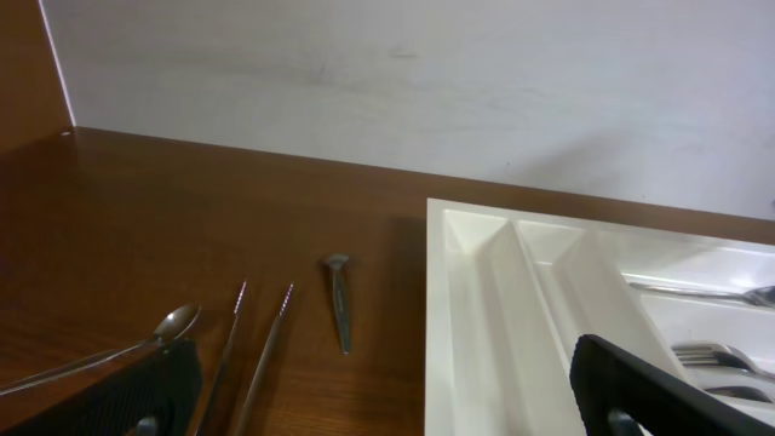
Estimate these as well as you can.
Distance from the fingertips to the spoon at pixel 176,322: 27.2 cm.
To reach the fork at pixel 698,353, the hand has to go right.
For the fingertips to be even with the fork at pixel 698,353, the arm must advance 18.1 cm.
